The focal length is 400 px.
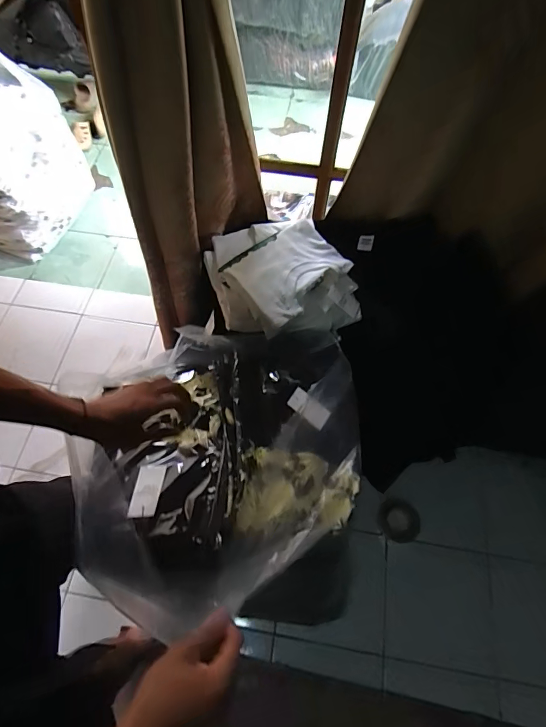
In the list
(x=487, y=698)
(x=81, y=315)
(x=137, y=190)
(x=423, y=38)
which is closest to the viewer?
(x=423, y=38)

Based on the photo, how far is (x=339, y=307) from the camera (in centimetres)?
86.2

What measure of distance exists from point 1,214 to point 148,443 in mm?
1405

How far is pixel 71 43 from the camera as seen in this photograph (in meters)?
1.962

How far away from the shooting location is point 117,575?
574 mm

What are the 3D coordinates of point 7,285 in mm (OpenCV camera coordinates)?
(-1140, -339, 1689)

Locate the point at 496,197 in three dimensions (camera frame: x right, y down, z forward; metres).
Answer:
(0.483, -0.363, 0.878)

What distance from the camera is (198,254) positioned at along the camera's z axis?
2.977ft

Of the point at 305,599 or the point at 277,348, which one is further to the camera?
the point at 305,599

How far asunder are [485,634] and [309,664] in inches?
19.32

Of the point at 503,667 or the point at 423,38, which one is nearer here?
the point at 423,38

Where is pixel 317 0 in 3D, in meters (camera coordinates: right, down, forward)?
(0.203, -1.667, 1.800)

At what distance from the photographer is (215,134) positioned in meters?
0.703

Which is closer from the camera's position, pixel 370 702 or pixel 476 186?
pixel 476 186

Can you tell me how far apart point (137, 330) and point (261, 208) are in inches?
30.83

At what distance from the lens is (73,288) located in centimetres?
166.9

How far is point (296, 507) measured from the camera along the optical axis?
66.3 centimetres

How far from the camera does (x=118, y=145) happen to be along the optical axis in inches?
32.82

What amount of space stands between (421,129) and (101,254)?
147.1cm

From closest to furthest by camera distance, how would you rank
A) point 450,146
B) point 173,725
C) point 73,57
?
point 173,725 < point 450,146 < point 73,57

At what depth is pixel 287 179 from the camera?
4.636 feet

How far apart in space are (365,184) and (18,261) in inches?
62.14

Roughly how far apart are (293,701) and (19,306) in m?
1.698
